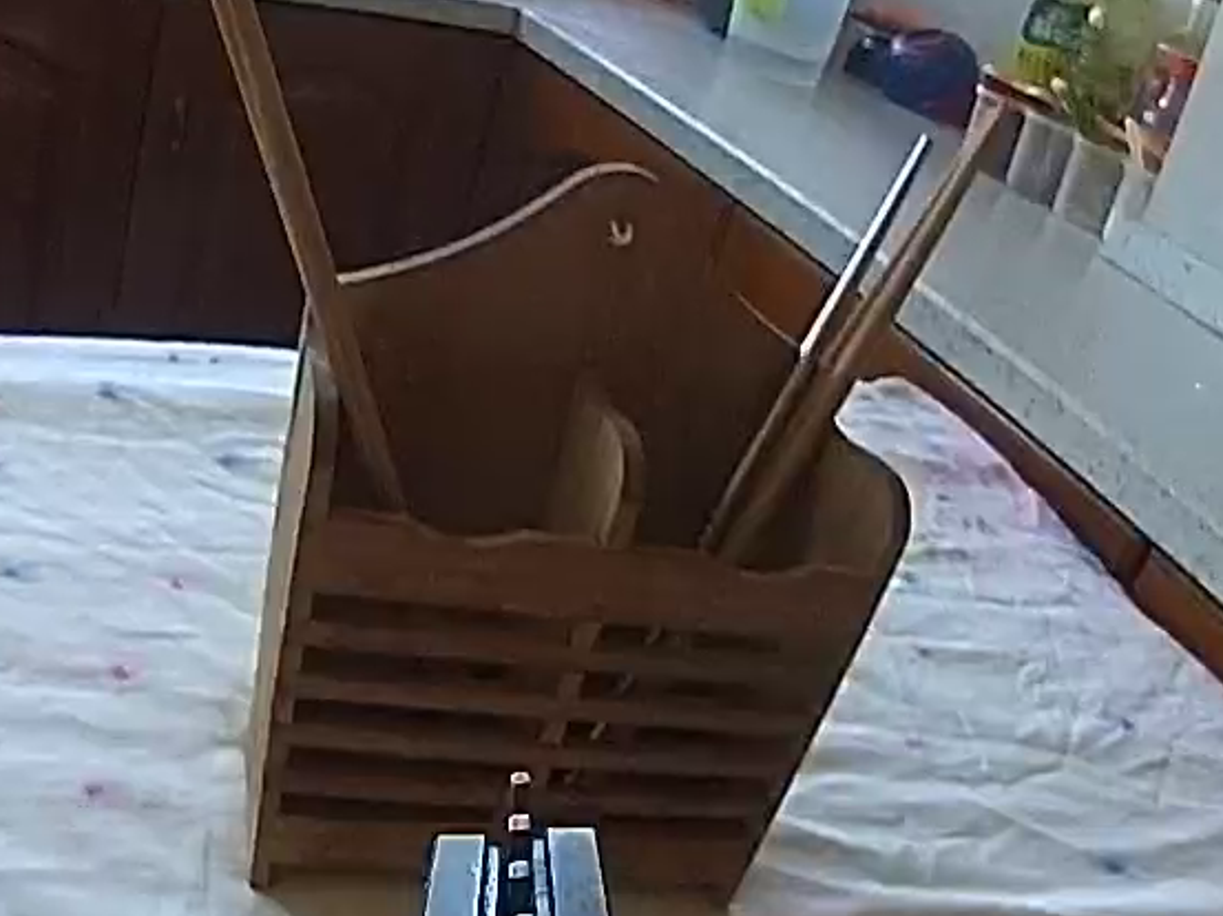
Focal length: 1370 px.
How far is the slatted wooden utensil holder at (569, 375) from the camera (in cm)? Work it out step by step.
Real size ≈ 15.1 cm
Edge pixels: (277, 523), (905, 535)
Apparent size = sqrt((905 - 277)^2 + (535 - 523)^2) = 628 px
Distance = focal length * real size / apparent size = 1370 * 15.1 / 628 = 32.9 cm
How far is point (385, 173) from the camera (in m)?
1.38
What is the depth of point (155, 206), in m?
1.32
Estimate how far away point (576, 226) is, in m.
0.34
